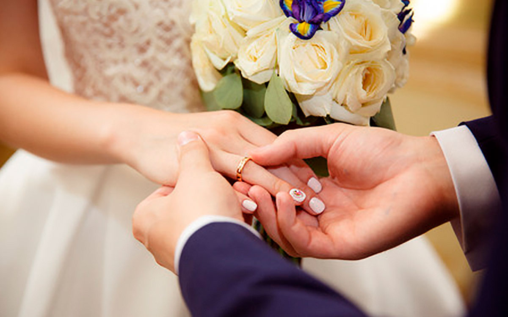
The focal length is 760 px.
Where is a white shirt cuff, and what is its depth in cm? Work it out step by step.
Pixel: (470, 192)
Edge pixels: (459, 126), (483, 267)
Size in pixels = √((483 - 459)² + (267 - 126)²) = 143 px
Actual size ≈ 10.5 cm
Distance = focal length · actual size / size in pixels = 760 · 10.5 / 143 = 55.8 cm
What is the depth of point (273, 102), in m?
0.555
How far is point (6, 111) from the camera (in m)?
0.681
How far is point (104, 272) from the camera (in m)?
0.673
